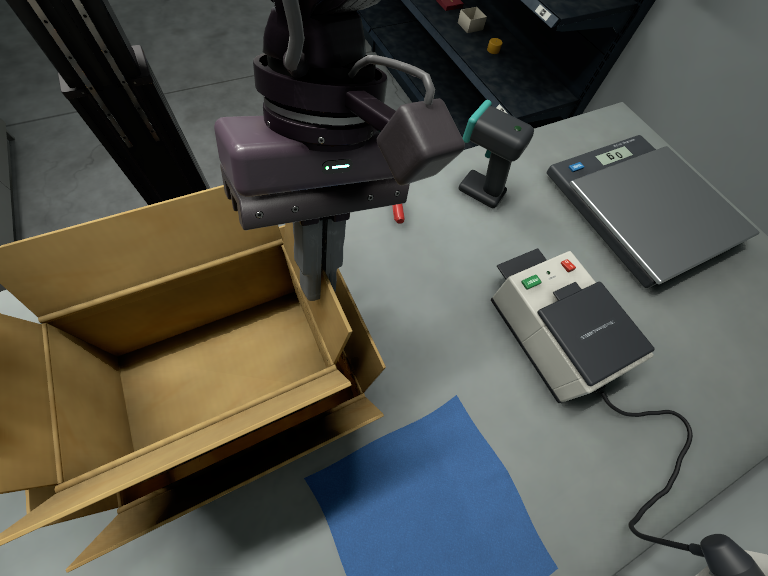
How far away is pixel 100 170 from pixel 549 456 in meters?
2.20

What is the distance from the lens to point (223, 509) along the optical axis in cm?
45.7

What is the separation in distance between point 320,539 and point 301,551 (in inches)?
0.99

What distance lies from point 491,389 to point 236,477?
37.6cm

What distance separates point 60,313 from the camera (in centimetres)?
30.5

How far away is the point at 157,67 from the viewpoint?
2.14m

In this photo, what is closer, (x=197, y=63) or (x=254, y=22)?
(x=197, y=63)

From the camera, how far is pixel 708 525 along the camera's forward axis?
1.538 ft

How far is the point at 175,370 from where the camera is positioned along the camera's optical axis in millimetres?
400

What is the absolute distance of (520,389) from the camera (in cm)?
55.7

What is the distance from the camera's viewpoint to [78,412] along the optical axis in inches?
11.91

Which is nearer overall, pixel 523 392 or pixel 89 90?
pixel 523 392

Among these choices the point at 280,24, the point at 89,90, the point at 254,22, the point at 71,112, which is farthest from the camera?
the point at 254,22

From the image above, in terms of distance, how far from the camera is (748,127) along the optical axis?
3.730ft

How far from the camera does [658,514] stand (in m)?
0.49

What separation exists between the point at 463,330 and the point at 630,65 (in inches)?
57.03

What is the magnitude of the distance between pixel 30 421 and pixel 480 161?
2.546ft

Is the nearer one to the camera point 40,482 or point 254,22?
point 40,482

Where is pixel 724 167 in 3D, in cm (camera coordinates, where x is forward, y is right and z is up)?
(122.9, 115.2, 40.8)

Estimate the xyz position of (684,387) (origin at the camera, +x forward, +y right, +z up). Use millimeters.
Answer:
(581, 480, -159)

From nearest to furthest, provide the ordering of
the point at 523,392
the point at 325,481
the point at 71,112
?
the point at 325,481, the point at 523,392, the point at 71,112

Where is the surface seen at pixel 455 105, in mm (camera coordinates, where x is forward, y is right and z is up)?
(1988, 391, 999)

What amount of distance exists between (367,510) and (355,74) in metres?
0.49
